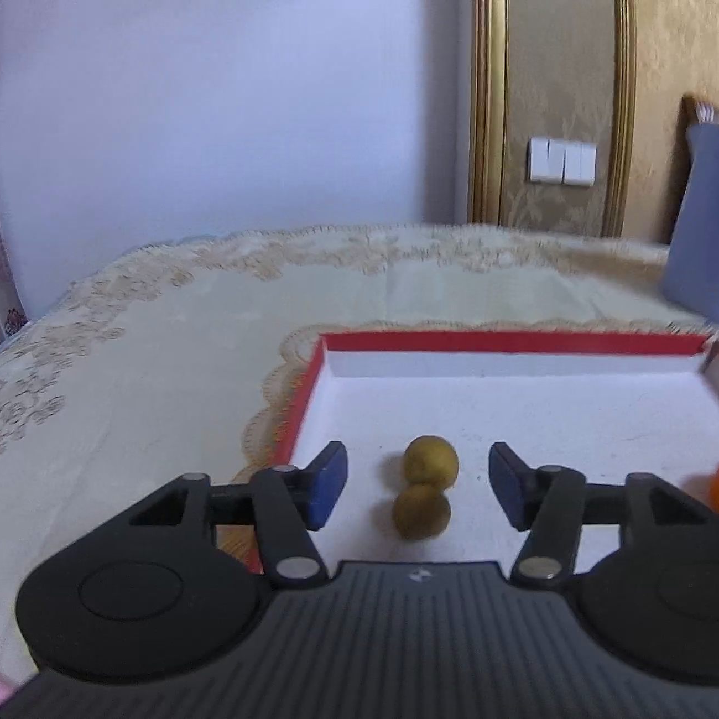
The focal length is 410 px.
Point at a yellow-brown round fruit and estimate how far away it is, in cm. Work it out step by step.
Position in the image: (423, 510)
Endpoints: (392, 517), (449, 505)
Apparent size = √((449 - 392)² + (517 - 505)²) = 58 px
Real size ≈ 2.6 cm
Depth = focal length × real size / apparent size = 410 × 2.6 / 58 = 18.4 cm
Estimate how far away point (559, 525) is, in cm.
7.3
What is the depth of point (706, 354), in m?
0.280
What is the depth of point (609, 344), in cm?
27.7
